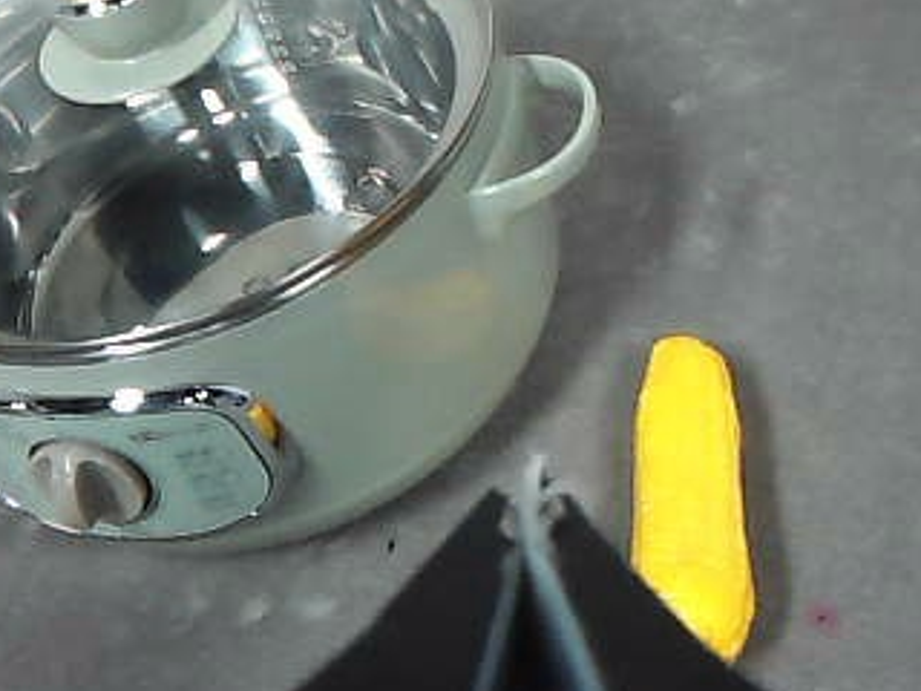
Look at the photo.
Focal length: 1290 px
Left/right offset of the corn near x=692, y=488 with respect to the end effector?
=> From here, 0.051 m to the right.
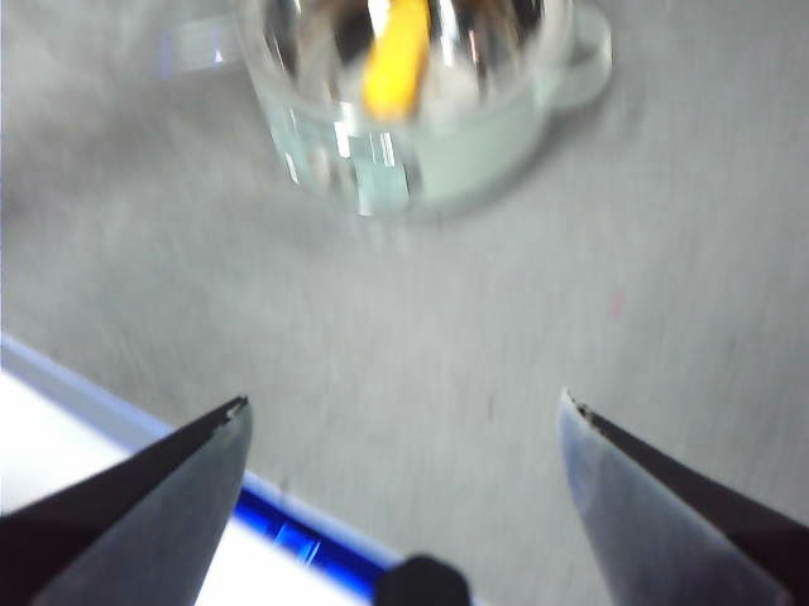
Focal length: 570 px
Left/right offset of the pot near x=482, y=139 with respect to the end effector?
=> From here, 0.046 m to the right.
